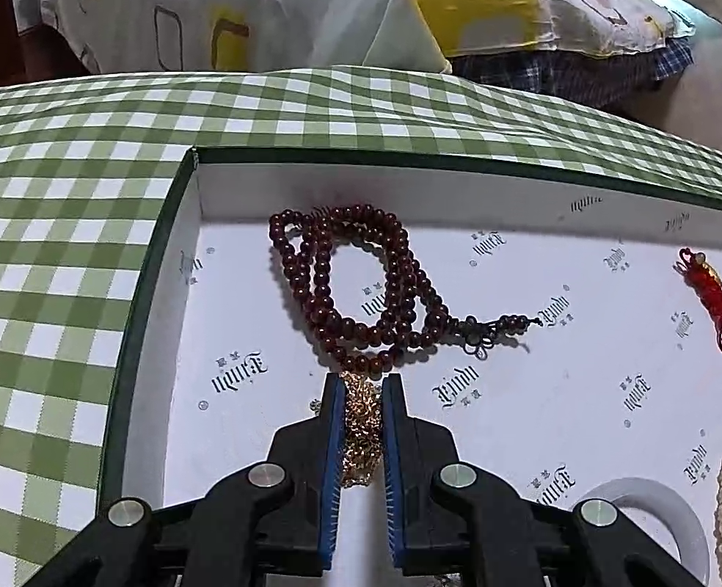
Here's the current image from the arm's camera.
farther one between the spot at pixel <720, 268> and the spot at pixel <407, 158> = spot at pixel <720, 268>
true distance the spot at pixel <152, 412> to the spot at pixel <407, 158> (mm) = 131
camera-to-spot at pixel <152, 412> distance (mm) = 115
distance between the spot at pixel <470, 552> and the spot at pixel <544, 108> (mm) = 378
